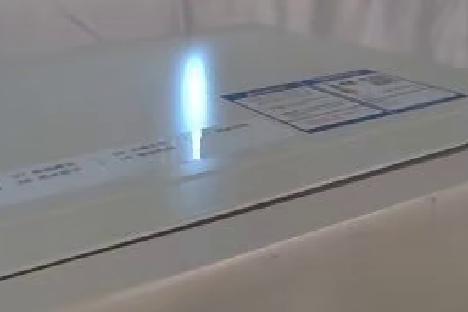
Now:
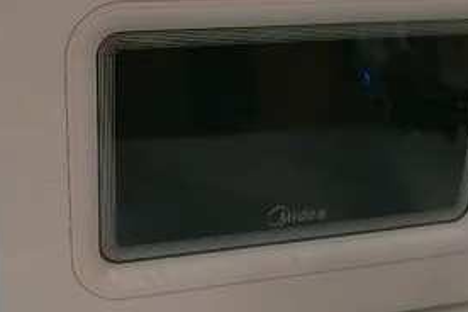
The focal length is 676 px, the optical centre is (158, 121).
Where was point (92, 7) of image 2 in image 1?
out of view
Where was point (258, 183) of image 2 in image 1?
out of view
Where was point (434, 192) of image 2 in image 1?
out of view
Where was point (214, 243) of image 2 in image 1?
out of view
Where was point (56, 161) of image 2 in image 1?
out of view
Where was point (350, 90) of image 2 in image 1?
out of view
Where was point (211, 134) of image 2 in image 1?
out of view
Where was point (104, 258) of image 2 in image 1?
out of view
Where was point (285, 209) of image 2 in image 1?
out of view
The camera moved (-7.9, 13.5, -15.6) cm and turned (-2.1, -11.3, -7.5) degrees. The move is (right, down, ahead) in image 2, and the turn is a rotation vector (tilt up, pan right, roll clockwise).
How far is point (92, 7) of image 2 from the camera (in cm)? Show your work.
Match in image 1: out of view, so can't triangulate
Estimated depth ~ 30.0 cm
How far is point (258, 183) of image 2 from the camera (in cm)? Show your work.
Match in image 1: out of view, so can't triangulate
Estimated depth ~ 36.3 cm
